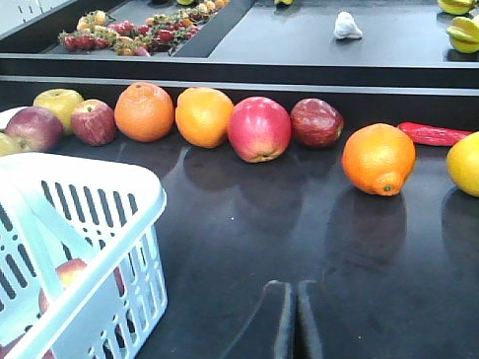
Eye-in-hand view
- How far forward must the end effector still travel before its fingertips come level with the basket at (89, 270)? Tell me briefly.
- Close to 20 cm.
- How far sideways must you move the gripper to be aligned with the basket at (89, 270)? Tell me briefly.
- I'd say 14 cm left.
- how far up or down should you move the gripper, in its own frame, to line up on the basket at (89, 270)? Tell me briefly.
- Move the gripper 10 cm down.
